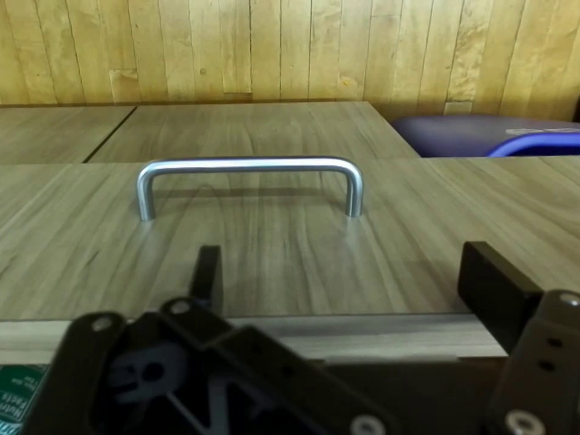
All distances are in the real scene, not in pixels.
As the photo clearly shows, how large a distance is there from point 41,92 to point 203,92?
330 mm

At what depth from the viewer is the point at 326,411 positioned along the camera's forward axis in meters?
0.074

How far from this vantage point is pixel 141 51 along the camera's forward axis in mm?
856

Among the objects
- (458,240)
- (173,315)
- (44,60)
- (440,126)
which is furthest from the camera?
(44,60)

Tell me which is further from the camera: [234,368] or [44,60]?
[44,60]

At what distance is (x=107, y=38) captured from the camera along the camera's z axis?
0.839 metres

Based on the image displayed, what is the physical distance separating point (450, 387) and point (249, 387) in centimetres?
4.1

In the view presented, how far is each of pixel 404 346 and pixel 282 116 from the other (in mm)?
607

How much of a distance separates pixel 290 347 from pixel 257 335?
0.079 m

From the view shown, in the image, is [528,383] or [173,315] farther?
[173,315]

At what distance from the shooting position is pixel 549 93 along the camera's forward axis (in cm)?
95.5

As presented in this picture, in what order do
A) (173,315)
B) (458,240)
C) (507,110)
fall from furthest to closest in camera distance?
(507,110) → (458,240) → (173,315)

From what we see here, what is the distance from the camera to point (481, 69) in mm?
922

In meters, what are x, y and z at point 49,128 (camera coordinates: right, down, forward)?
(-0.381, -0.140, 0.674)

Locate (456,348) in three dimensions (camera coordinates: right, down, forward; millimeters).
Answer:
(64, 51, 176)

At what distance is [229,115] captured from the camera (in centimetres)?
76.1

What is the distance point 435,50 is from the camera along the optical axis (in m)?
0.899

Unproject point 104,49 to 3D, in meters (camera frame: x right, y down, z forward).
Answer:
(-0.365, -0.331, 0.847)

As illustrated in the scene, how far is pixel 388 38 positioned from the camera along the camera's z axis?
2.894ft

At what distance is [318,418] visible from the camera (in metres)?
0.073

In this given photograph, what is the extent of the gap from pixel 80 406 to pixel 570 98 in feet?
3.646

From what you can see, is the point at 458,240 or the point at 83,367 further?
the point at 458,240
